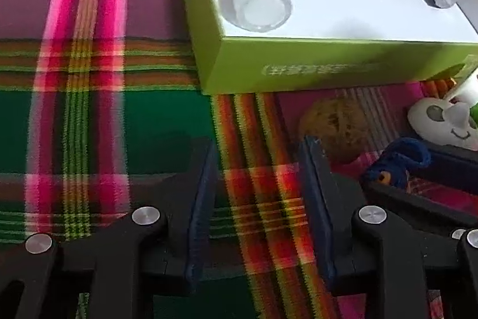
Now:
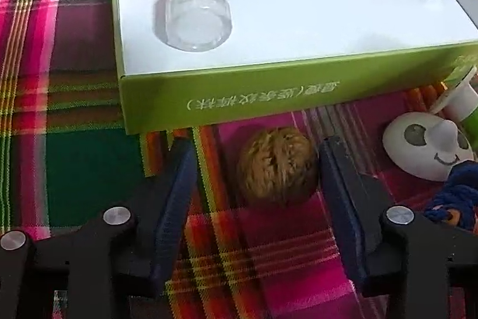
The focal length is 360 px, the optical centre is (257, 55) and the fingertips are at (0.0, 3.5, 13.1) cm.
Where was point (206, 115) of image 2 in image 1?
[276, 81]
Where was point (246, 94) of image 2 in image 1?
[309, 66]
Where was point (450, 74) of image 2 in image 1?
[460, 70]
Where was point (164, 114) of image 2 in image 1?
[244, 76]
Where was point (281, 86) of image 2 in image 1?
[336, 62]
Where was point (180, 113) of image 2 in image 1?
[256, 77]
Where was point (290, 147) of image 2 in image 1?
[348, 111]
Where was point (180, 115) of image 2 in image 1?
[256, 78]
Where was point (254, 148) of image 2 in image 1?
[318, 110]
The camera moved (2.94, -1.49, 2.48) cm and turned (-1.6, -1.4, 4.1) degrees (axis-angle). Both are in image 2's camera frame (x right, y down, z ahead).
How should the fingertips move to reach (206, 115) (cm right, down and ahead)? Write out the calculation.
In image 1: (276, 81)
Lens distortion: small
Corrected for the turn = (276, 81) rotated by (1.6, 1.4, -4.1) degrees = (286, 69)
Disparity in x = 286 - 206 = 80 px
Pixels from centre = 286 - 257 = 29 px
Depth = (focal length * move right - pixels from centre * move ahead) / disparity = (360 * 2.94 - 29 * 2.48) / 80 = (1058.4 - 71.92) / 80 = 986.48 / 80 = 12.3 cm
Right of the camera = (x - centre x) * depth / focal length = (206 - 257) * 12.3 / 360 = -1.7 cm
Down from the camera = (y - centre y) * depth / focal length = (115 - 55) * 12.3 / 360 = 2.0 cm
Offset = (right, down, depth) - fingertips = (-1.7, 2.0, 12.3) - (0.0, 3.5, 13.1) = (-1.7, -1.5, -0.8) cm
If I closed now, would that point be between the fingertips? maybe
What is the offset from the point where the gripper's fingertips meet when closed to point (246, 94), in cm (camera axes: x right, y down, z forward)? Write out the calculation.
In image 1: (309, 66)
Lens distortion: small
Corrected for the turn = (309, 66) rotated by (1.6, 1.4, -4.1) degrees = (318, 52)
Disparity in x = 318 - 246 = 72 px
Pixels from centre = 318 - 257 = 61 px
Depth = (focal length * move right - pixels from centre * move ahead) / disparity = (360 * 2.94 - 61 * 2.48) / 72 = (1058.4 - 151.28) / 72 = 907.12 / 72 = 12.6 cm
Right of the camera = (x - centre x) * depth / focal length = (246 - 257) * 12.6 / 360 = -0.4 cm
Down from the camera = (y - centre y) * depth / focal length = (94 - 55) * 12.6 / 360 = 1.4 cm
Offset = (right, down, depth) - fingertips = (-0.4, 1.4, 12.6) - (0.0, 3.5, 13.1) = (-0.4, -2.1, -0.5) cm
If I closed now, would that point be between the fingertips? no
